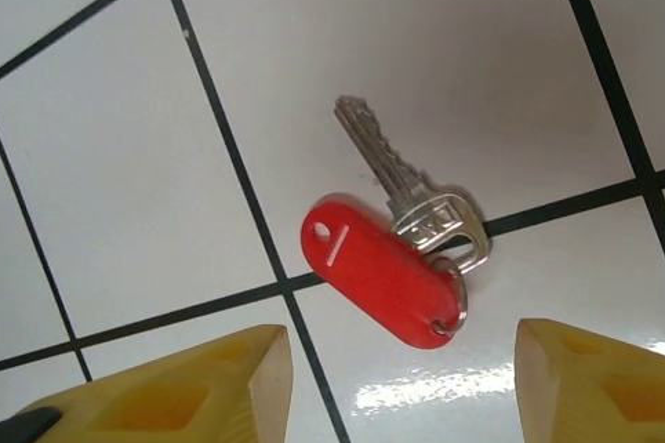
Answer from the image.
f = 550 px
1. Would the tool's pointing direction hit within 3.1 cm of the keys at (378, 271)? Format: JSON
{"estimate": true}
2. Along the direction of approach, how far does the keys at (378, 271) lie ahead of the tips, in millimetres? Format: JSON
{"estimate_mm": 42}
